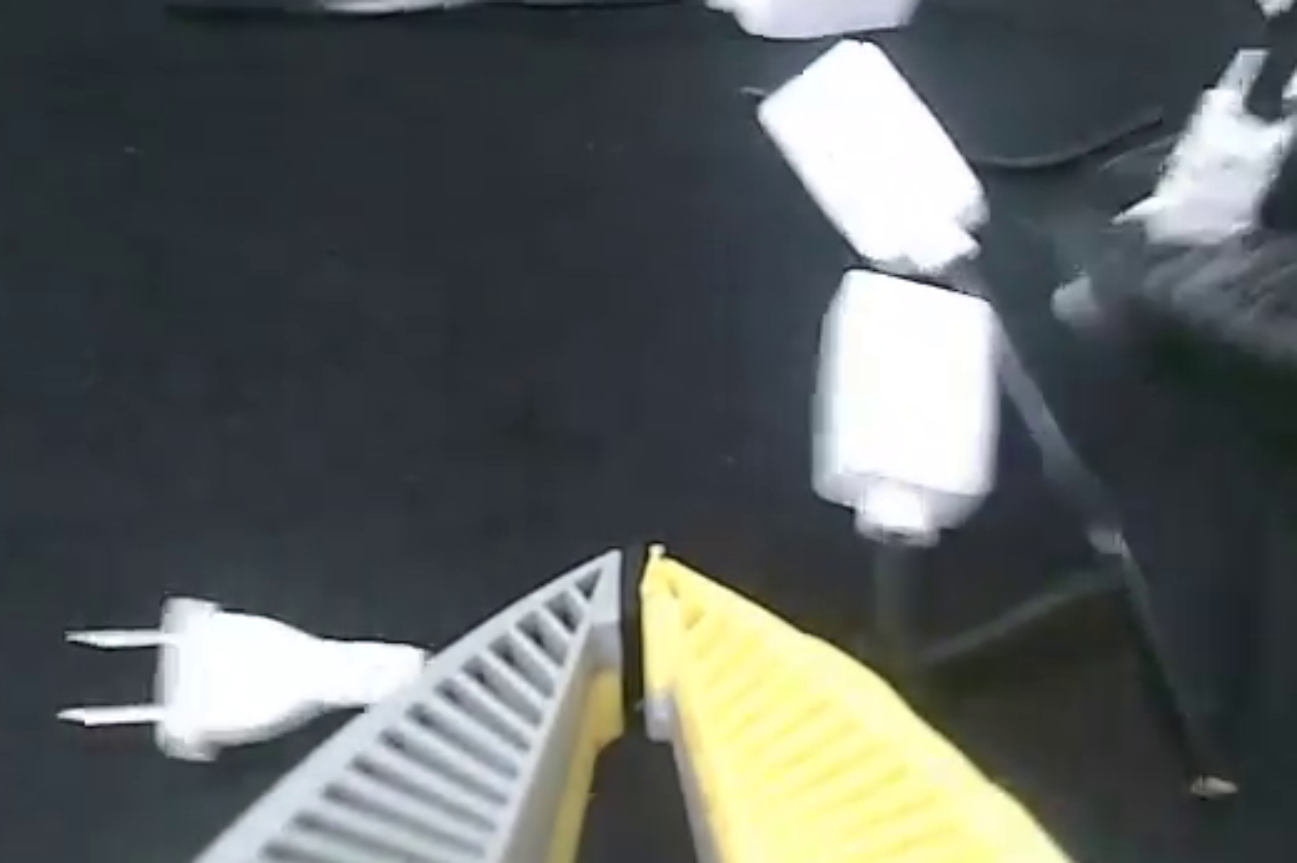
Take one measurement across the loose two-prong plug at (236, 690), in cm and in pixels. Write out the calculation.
Actual size ~ 2.1 cm
Edge pixels: (224, 749), (253, 615)
Apparent size = sqrt((253 - 224)**2 + (749 - 615)**2) = 137 px
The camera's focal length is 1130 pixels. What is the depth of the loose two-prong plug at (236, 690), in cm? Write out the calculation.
Depth = focal length * actual size / apparent size = 1130 * 2.1 / 137 = 17.3 cm
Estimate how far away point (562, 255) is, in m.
0.26
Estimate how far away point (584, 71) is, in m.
0.28
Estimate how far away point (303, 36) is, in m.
0.27
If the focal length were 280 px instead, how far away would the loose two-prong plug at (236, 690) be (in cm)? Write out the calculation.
Depth = focal length * actual size / apparent size = 280 * 2.1 / 137 = 4.3 cm
